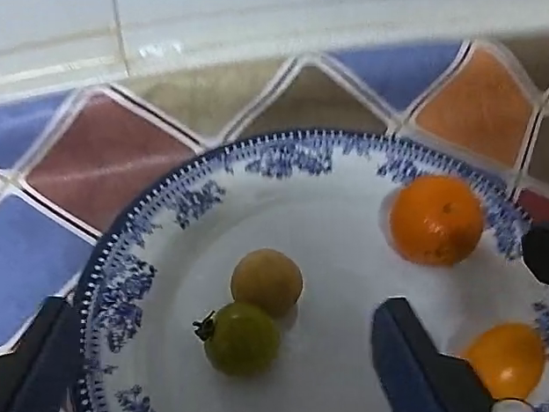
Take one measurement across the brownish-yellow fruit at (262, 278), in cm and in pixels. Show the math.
True size ≈ 2.8 cm
Opposite edges: (235, 267), (300, 294)
Size in pixels = √((300 − 235)² + (294 − 267)²) = 70 px
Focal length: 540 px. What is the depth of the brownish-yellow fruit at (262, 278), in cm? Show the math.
Distance from the camera = focal length × true size ÷ size in pixels = 540 × 2.8 ÷ 70 = 21.6 cm
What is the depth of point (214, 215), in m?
0.25
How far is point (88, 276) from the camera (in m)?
0.22
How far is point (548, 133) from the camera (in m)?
0.30
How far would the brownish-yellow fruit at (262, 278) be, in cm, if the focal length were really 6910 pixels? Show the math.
Distance from the camera = focal length × true size ÷ size in pixels = 6910 × 2.8 ÷ 70 = 276.4 cm
